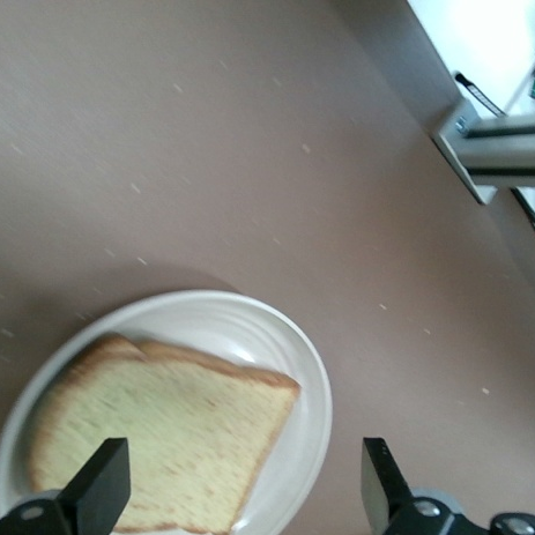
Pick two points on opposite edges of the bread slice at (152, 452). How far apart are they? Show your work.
Actual span ≈ 11.6 cm
Edge pixels: (131, 532), (181, 348)
Span in the image = sqrt((181 - 131)^2 + (532 - 348)^2) = 191 px
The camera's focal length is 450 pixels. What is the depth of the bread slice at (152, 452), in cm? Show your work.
Depth = focal length * actual span / span in the image = 450 * 11.6 / 191 = 27.3 cm
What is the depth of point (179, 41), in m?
0.24
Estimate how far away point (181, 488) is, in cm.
27.6
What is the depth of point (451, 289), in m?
0.39
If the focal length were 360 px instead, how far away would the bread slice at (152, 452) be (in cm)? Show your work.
Depth = focal length * actual span / span in the image = 360 * 11.6 / 191 = 21.9 cm
